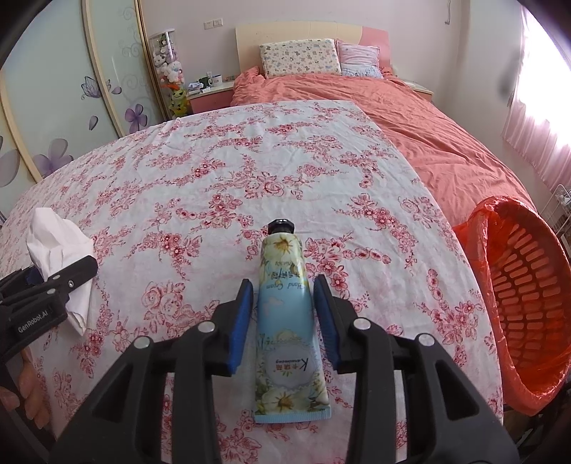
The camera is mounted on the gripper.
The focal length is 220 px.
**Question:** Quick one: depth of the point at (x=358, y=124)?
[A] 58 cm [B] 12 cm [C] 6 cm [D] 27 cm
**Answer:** [D] 27 cm

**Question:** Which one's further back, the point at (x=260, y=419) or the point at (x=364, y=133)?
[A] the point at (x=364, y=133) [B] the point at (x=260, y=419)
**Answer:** [A] the point at (x=364, y=133)

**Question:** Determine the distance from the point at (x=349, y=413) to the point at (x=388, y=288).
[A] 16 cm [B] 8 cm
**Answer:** [B] 8 cm

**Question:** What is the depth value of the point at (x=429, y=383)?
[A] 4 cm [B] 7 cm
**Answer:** [A] 4 cm

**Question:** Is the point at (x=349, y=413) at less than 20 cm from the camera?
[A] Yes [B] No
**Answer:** [A] Yes

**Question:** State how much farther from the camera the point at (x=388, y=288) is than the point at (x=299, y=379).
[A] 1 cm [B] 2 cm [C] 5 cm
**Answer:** [C] 5 cm

